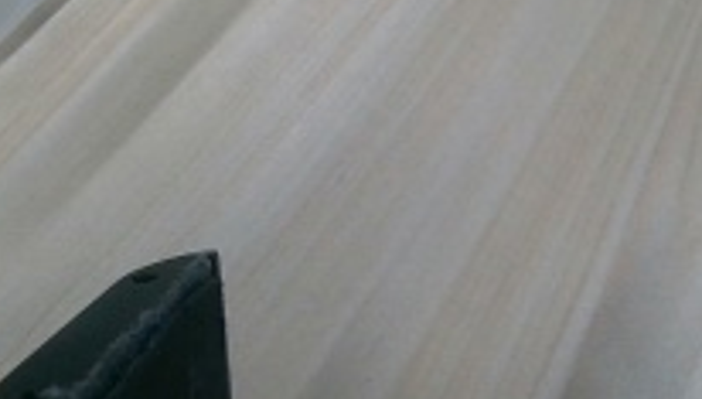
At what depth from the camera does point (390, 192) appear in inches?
5.72

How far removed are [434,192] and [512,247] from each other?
1.9 cm

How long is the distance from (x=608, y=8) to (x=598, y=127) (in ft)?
0.108

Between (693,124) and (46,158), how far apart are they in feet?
0.429

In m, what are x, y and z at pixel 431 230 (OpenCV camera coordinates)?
(0.016, 0.006, 0.142)

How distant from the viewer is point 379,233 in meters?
0.141

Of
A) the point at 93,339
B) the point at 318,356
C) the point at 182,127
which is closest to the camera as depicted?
the point at 93,339

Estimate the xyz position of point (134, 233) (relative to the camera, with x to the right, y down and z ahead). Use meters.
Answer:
(-0.039, 0.006, 0.141)

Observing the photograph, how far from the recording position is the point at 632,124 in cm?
15.3

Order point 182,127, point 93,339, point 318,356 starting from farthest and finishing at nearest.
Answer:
1. point 182,127
2. point 318,356
3. point 93,339

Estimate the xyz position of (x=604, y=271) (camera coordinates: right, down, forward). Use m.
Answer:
(0.049, 0.014, 0.138)

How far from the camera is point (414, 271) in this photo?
13.8 cm

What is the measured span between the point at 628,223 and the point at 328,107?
6.5 cm

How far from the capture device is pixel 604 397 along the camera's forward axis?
5.00 inches

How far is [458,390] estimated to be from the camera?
5.04 inches

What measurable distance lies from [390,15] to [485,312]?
0.070 m

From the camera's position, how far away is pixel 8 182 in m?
0.145

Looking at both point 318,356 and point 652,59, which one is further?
point 652,59

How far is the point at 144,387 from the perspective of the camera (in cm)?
7.5

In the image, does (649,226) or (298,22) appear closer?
(649,226)

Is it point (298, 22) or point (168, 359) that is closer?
point (168, 359)

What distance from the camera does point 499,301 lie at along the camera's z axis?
5.33 inches

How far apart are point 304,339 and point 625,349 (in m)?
0.059
